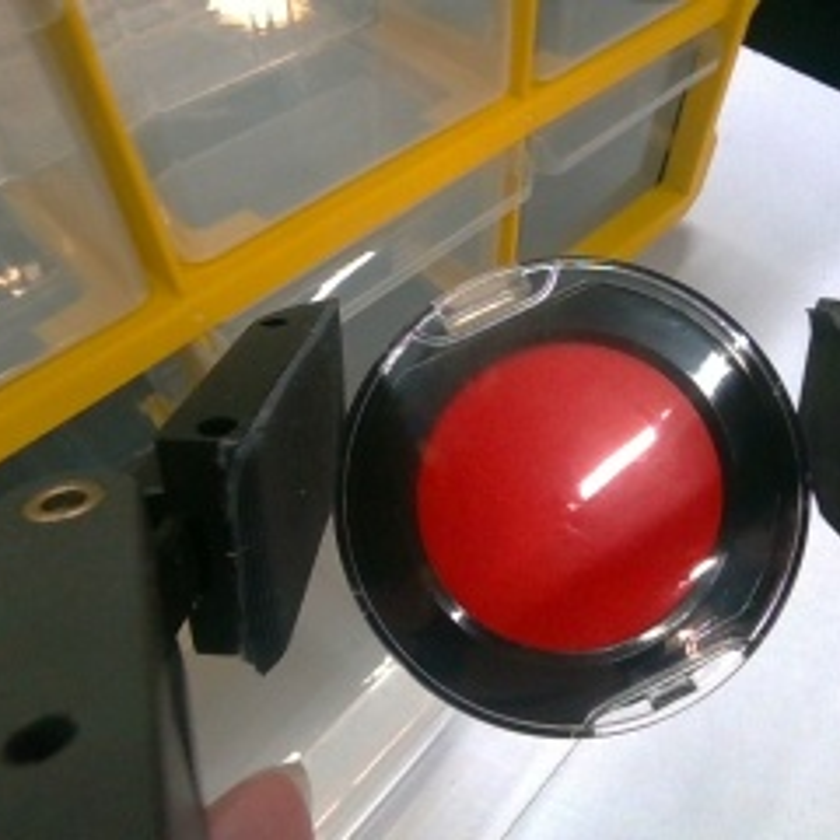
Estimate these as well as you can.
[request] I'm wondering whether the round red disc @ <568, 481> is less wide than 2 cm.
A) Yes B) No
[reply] B
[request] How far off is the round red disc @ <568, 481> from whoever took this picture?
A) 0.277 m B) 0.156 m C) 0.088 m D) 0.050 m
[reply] C
